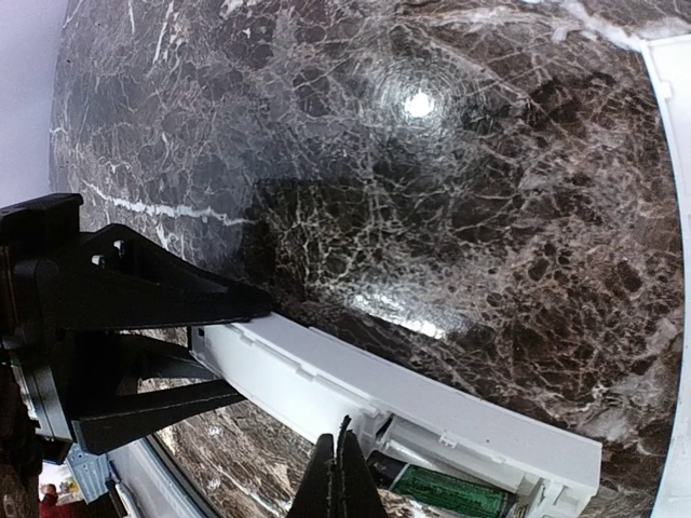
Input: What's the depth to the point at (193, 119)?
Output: 15.8 cm.
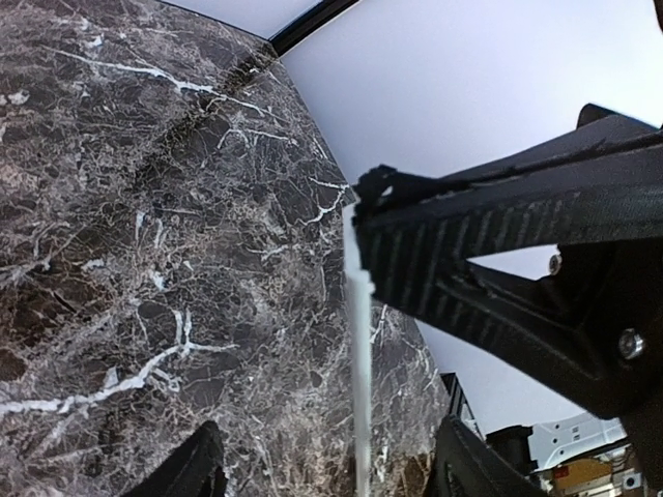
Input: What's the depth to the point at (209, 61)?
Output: 37.0 cm.
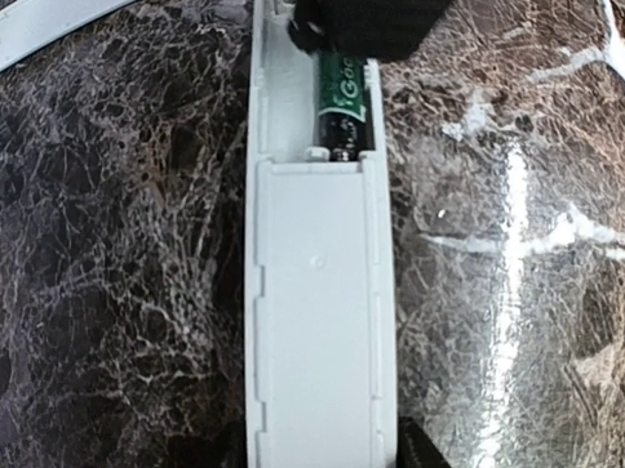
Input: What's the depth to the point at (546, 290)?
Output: 10.6 cm.
